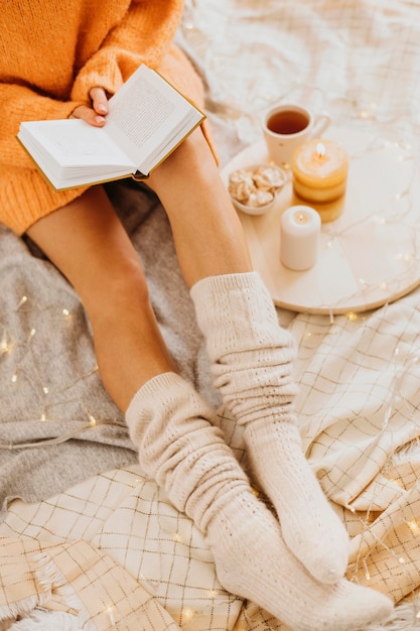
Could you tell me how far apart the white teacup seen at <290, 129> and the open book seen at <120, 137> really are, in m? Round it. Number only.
0.3
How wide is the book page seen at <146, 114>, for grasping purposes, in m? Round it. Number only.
0.1
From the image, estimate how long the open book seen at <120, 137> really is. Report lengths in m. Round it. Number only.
0.2
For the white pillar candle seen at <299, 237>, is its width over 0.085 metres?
no
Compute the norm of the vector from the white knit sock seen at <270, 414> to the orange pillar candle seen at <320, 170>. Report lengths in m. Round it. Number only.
0.4
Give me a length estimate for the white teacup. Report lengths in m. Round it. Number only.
0.1
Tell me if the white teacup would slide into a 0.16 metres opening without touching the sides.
yes
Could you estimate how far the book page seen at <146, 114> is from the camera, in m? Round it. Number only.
1.4
